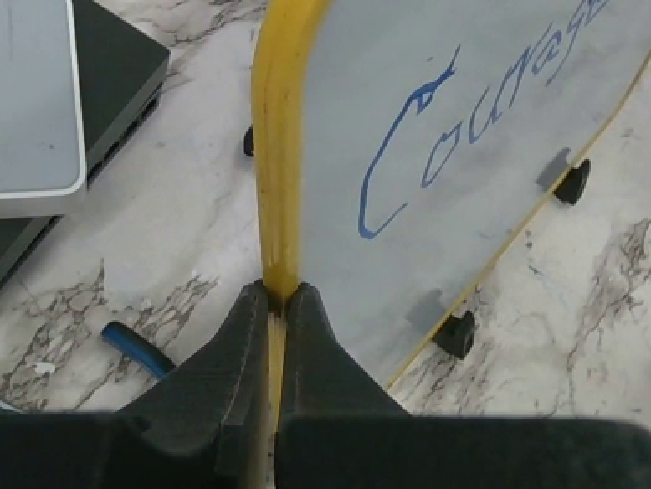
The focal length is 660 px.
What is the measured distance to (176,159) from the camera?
35.4cm

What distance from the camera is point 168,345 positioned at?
1.059 feet

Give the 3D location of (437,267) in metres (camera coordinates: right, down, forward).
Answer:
(0.045, 0.009, 0.266)

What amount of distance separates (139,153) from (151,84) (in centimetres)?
4.1

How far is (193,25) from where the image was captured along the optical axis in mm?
384

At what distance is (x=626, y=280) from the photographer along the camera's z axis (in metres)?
0.433

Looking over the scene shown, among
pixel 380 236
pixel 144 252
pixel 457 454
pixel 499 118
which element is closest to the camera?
pixel 457 454

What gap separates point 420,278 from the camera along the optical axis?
0.251 m

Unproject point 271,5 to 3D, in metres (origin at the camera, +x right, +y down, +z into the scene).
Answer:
(-0.007, -0.033, 0.089)

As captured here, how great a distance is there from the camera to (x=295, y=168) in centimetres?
11.2

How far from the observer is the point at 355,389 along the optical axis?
0.090 metres

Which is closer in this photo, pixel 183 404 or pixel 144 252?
pixel 183 404

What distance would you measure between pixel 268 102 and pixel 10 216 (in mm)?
213

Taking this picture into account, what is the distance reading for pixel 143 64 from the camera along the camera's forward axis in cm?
31.7

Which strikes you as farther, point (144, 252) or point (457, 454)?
point (144, 252)

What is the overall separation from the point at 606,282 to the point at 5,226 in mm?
353

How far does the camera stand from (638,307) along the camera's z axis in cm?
42.9

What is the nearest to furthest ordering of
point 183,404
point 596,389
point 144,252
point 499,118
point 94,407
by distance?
point 183,404, point 499,118, point 94,407, point 144,252, point 596,389

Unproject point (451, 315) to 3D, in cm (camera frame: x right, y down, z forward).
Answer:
(7.0, 3.9, 36.9)

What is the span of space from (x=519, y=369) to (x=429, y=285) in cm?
14.3

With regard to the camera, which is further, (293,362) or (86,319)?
(86,319)

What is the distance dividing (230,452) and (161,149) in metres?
0.304

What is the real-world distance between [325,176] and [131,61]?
0.738 feet
